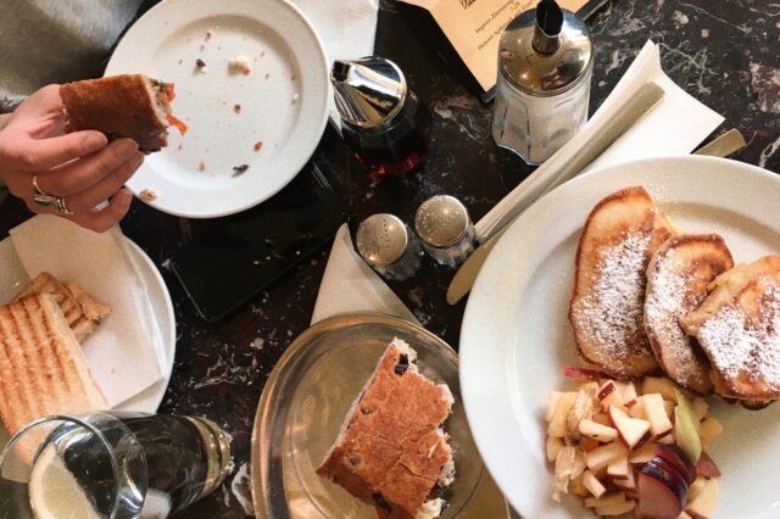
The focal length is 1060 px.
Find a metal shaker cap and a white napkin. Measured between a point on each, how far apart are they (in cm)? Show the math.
Metal shaker cap: pixel (368, 90), depth ≈ 72.3 cm
White napkin: pixel (638, 140), depth ≈ 74.7 cm
Offset in the image plane ≈ 19.2 cm
Depth offset = 74.7 − 72.3 = 2.4 cm
Distance = √(offset in the image plane² + depth offset²) = √(19.2² + 2.4²) = 19.3 cm
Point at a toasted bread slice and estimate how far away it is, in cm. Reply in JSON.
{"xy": [616, 283], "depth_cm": 70.9}
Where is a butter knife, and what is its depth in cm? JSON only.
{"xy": [557, 179], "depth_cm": 75.2}
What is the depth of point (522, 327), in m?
0.739
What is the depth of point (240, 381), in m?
0.812
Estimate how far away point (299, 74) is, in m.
0.814
